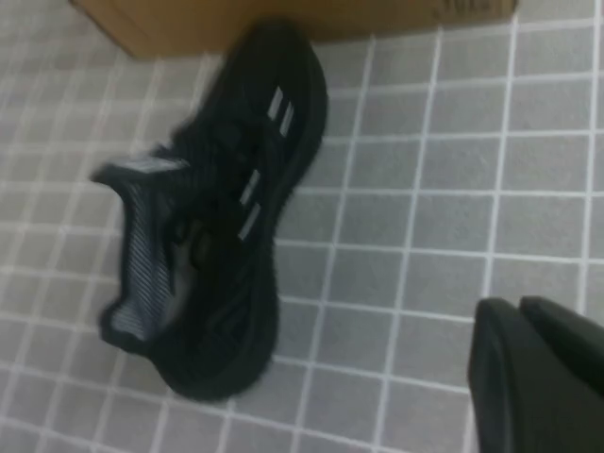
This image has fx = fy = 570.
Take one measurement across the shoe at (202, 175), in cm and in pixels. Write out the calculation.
True size: about 23.9 cm
Edges: (158, 370), (231, 52)
Size in pixels = sqrt((231 - 158)^2 + (370 - 52)^2) = 326 px
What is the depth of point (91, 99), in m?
0.52
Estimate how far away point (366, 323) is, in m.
0.34
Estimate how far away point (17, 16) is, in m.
0.62
